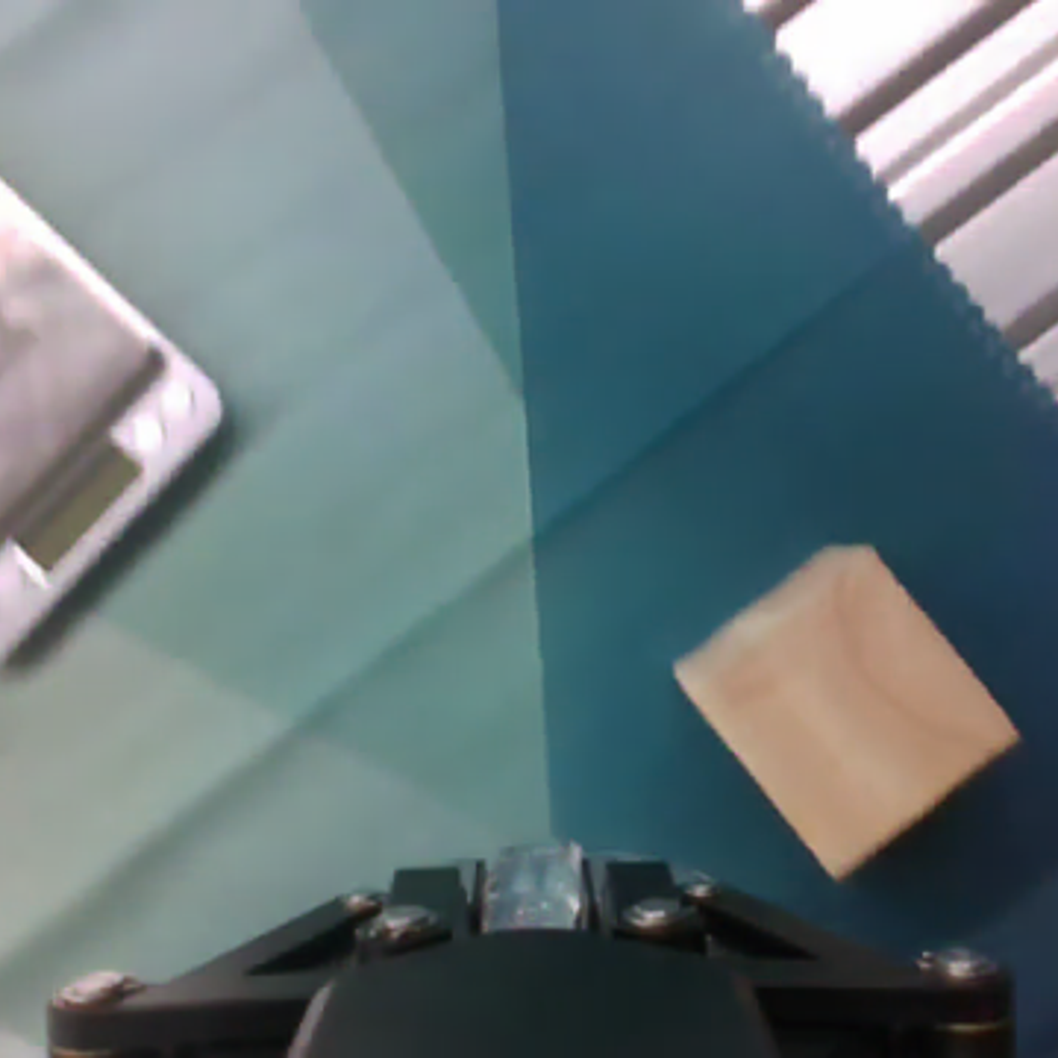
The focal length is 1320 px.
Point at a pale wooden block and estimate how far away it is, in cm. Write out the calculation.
Location: (830, 686)
Endpoints: (753, 777), (937, 631)
Size in pixels = sqrt((937 - 753)**2 + (777 - 631)**2) = 235 px
Real size ~ 5.8 cm
Depth = focal length * real size / size in pixels = 1320 * 5.8 / 235 = 32.6 cm
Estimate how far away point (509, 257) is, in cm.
39.7
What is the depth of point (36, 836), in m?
0.390
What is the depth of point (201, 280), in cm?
40.0
